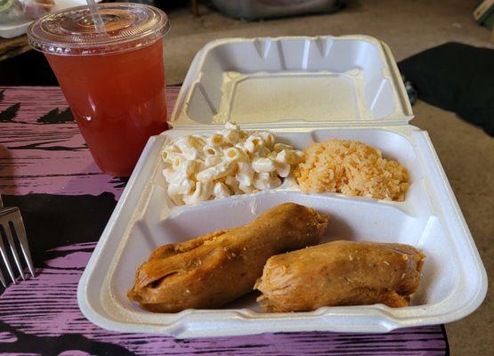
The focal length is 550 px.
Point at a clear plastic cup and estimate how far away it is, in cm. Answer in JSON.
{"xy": [109, 76], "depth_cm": 38.4}
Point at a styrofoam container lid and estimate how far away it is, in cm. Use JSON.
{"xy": [294, 83], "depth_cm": 59.3}
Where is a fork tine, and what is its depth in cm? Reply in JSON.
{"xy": [23, 240], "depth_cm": 36.6}
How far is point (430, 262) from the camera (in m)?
0.343
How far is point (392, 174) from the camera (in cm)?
39.4
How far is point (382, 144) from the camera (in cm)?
43.2
